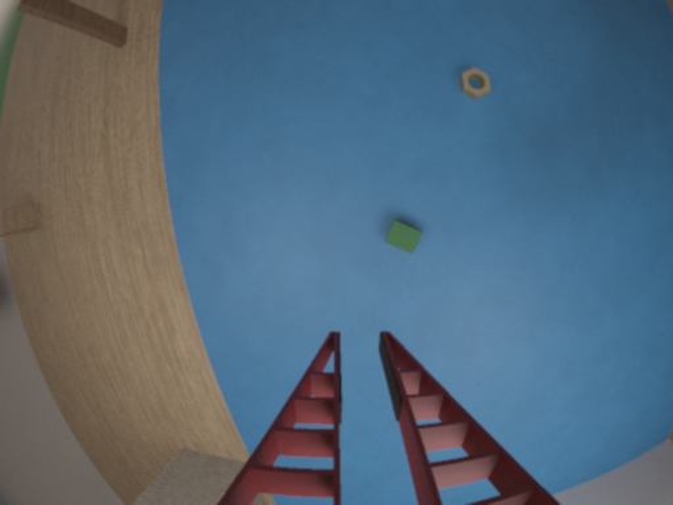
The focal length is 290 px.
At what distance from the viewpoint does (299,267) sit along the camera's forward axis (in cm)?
43.8

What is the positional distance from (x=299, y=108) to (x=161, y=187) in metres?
1.239

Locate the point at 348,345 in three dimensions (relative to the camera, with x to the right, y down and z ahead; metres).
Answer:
(0.020, 0.145, 0.445)

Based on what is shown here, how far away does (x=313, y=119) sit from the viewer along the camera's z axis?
0.395 meters

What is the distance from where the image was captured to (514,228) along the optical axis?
1.202 ft

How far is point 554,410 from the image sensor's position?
0.396 metres

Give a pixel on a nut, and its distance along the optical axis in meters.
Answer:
(479, 79), 0.331 meters

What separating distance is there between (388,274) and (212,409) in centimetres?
164.9

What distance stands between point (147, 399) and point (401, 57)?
7.772 ft

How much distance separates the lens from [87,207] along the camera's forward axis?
1.453 meters

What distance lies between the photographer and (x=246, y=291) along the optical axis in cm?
46.4

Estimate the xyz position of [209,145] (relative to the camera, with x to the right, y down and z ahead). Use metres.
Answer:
(-0.209, -0.177, 0.432)

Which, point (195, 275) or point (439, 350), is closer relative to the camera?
point (439, 350)

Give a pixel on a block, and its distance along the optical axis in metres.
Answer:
[402,236], 0.378 metres

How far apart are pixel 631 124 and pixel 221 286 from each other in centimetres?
77.5

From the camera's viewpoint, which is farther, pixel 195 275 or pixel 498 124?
pixel 195 275

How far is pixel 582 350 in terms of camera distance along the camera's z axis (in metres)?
0.369

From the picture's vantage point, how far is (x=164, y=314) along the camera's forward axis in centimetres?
143.3
